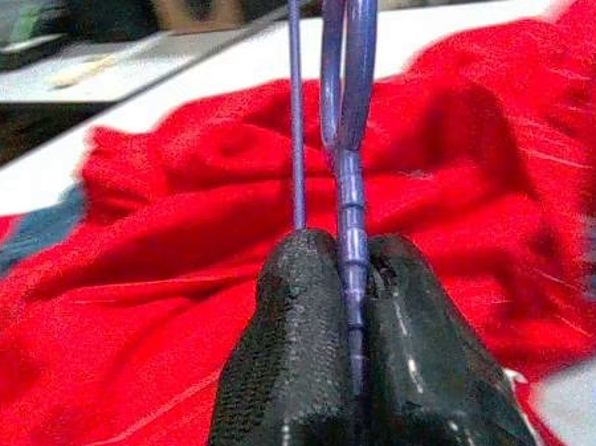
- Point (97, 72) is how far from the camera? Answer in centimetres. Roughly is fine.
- 101 centimetres.
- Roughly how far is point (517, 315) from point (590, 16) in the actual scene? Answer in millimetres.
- 150 millimetres.
